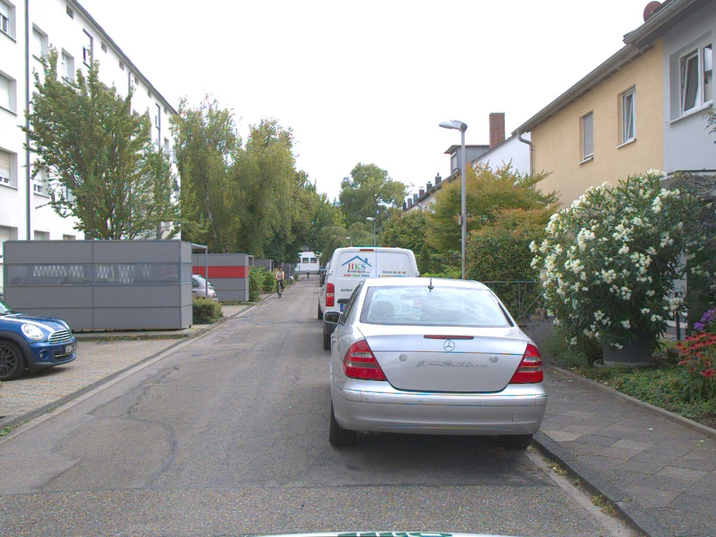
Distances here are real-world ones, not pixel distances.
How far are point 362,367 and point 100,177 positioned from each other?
19135 millimetres

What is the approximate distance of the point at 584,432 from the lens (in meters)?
6.57

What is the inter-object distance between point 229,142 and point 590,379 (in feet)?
143

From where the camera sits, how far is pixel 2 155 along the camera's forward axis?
27972mm

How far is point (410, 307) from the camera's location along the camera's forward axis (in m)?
5.52

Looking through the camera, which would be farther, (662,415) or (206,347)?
(206,347)

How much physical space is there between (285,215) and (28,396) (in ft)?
142

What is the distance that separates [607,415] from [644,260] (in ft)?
7.82

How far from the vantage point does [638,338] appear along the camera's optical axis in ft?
31.4

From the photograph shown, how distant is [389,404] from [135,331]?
14982 mm

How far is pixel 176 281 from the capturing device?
18.8 m

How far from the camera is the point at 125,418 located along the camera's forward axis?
7731 mm

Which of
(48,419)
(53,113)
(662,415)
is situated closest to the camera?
(662,415)

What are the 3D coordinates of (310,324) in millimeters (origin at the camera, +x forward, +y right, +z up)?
(20585, -1351, -1512)

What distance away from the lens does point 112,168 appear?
24.0 metres

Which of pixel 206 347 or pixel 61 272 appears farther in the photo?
pixel 61 272

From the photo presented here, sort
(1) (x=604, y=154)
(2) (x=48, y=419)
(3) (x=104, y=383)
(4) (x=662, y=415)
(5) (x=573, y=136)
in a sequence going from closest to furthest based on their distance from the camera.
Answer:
1. (4) (x=662, y=415)
2. (2) (x=48, y=419)
3. (3) (x=104, y=383)
4. (1) (x=604, y=154)
5. (5) (x=573, y=136)

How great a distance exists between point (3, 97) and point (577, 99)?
70.9ft

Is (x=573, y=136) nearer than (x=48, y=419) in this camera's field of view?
No

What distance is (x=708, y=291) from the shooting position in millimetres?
9119

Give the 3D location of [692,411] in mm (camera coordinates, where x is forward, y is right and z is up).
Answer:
(7000, 3230, -1317)

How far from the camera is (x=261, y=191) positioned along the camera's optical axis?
165ft

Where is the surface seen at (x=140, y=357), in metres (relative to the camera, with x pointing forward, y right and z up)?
(13.73, -4.13, -1.61)
